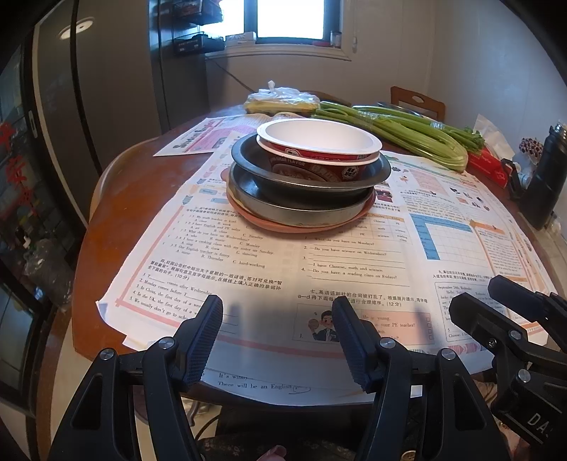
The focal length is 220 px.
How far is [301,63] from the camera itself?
40.13 inches

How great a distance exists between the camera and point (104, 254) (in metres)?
0.177

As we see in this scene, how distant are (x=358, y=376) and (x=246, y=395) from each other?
0.236 ft

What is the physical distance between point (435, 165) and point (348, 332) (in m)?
0.449

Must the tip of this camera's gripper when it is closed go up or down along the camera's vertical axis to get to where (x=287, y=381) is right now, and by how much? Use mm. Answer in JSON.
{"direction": "down", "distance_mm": 49}

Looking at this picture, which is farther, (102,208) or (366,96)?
(366,96)

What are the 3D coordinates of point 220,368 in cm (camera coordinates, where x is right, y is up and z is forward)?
(-3.7, -7.8, 11.7)

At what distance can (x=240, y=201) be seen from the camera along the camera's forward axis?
175 millimetres

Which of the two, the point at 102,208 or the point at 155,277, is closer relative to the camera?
the point at 155,277

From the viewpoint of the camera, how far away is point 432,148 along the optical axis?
352 mm

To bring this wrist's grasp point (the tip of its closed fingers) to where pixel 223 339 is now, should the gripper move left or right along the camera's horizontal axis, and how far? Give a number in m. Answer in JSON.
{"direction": "left", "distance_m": 0.037}

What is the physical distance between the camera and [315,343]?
132mm

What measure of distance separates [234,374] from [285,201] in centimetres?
12.4

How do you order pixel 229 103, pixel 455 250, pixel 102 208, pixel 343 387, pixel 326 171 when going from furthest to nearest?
pixel 229 103 → pixel 102 208 → pixel 455 250 → pixel 326 171 → pixel 343 387

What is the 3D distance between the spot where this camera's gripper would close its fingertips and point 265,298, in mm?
27

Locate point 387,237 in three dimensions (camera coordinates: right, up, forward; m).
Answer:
(0.108, 0.005, 0.200)

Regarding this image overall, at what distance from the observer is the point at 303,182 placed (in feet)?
0.466

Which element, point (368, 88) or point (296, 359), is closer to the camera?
point (296, 359)

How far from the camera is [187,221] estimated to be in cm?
21.2

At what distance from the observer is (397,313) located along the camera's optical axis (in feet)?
0.472

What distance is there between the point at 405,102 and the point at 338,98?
443 millimetres

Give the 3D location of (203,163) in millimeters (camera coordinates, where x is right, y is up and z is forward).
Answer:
(-118, 123, 308)

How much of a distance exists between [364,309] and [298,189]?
0.099 meters

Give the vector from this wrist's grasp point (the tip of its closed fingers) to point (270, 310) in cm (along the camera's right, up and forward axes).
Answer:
(-0.6, -1.3, 1.8)

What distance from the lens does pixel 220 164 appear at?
0.982 feet

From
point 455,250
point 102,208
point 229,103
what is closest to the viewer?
point 455,250

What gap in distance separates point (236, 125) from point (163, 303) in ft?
1.401
